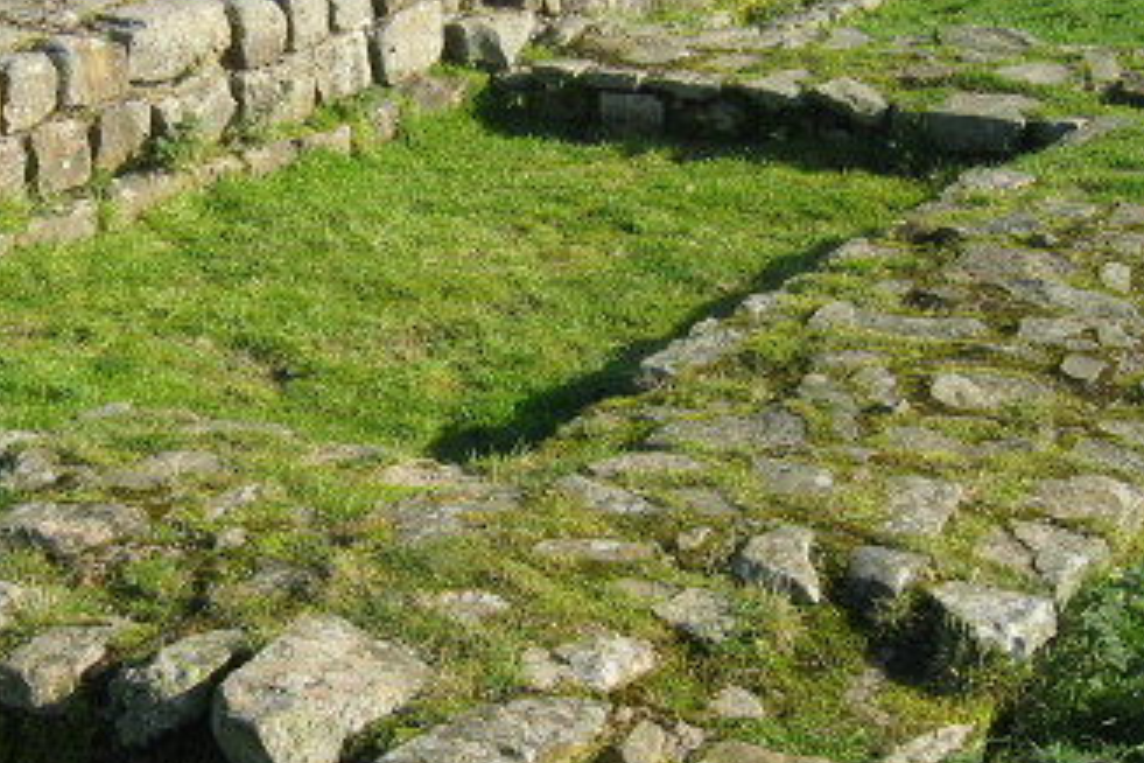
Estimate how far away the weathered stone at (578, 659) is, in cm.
454.7
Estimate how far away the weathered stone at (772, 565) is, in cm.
508.2
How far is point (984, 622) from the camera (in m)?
4.863
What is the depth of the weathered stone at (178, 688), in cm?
450.8
